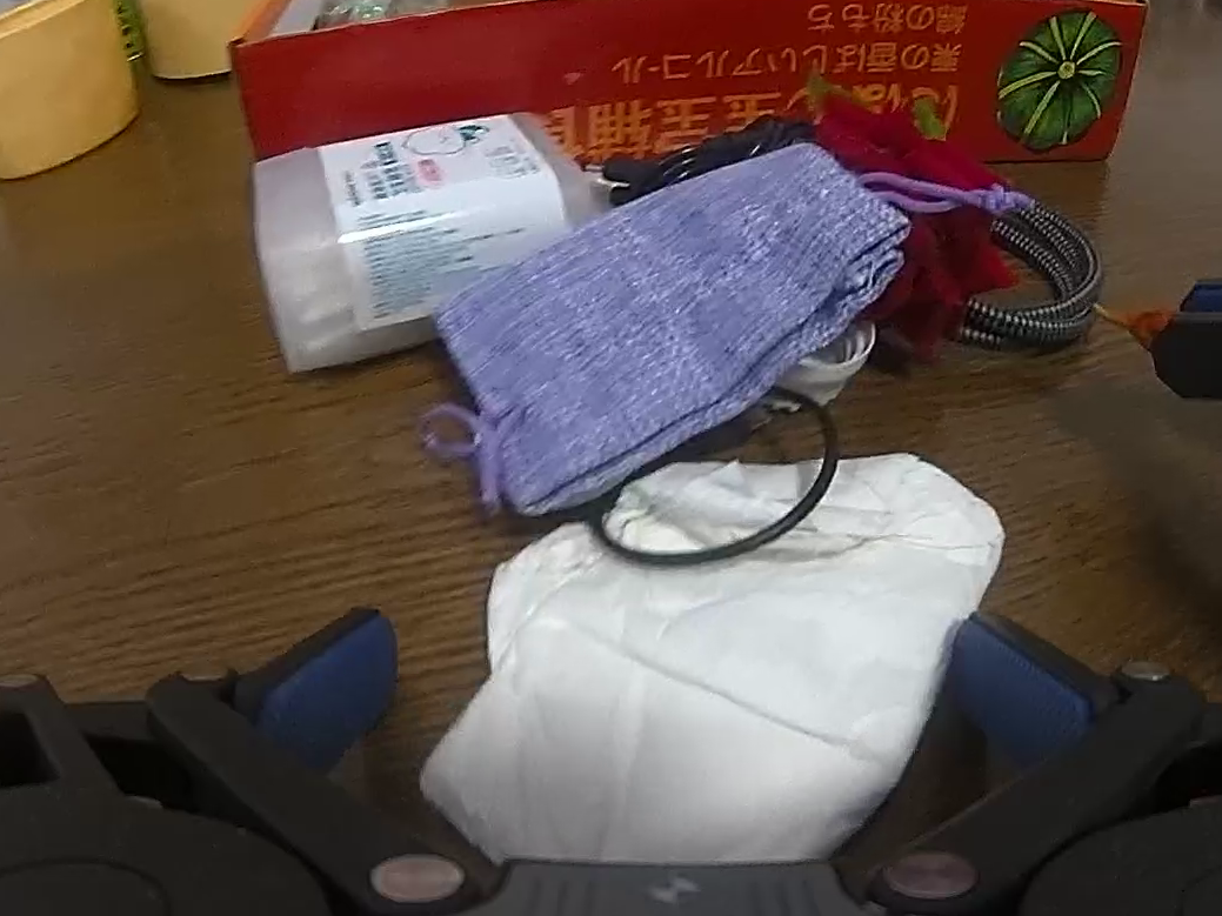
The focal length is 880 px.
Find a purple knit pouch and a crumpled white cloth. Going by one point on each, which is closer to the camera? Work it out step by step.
Purple knit pouch: at (672, 327), depth ≈ 17.2 cm
Crumpled white cloth: at (742, 656), depth ≈ 14.1 cm
Compare the depths: 14.1 < 17.2
Closer to the camera: crumpled white cloth
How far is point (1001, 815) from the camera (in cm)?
6.8
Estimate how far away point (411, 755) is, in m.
0.140
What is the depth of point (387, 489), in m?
0.189
